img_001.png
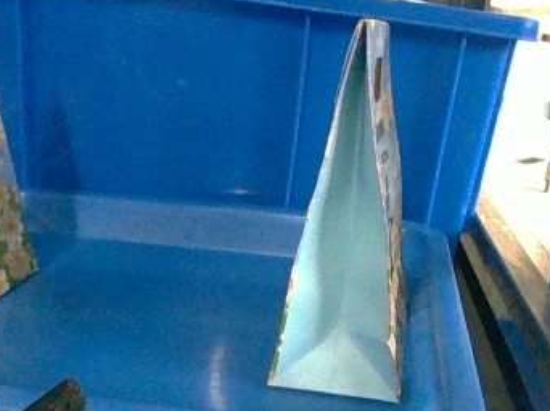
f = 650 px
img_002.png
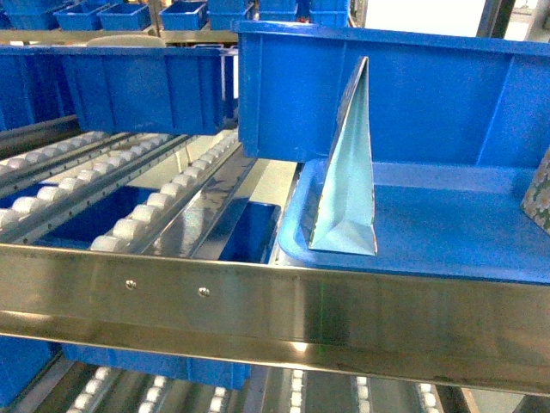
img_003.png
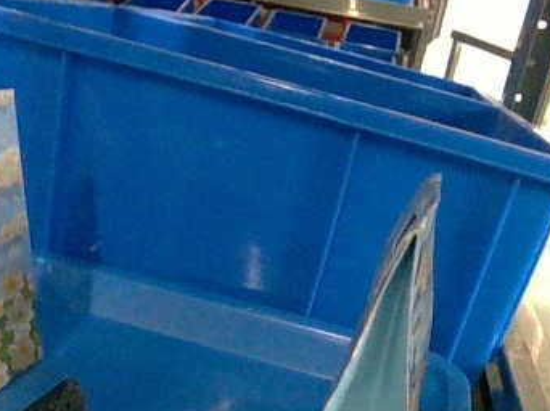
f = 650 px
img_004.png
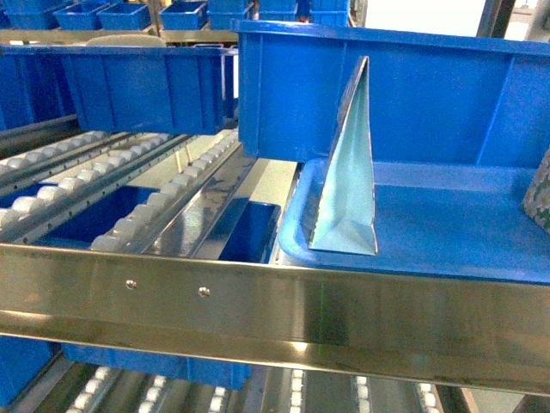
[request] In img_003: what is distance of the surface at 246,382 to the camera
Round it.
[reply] 39 cm
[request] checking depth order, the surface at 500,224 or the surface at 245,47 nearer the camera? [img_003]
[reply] the surface at 500,224
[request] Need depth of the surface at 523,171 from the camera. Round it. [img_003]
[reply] 37 cm
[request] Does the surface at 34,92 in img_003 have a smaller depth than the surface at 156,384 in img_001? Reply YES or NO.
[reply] NO
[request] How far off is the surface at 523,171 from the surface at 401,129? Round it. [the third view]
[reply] 8 cm
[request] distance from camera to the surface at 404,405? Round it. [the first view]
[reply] 27 cm
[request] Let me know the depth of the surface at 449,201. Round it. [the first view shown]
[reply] 45 cm
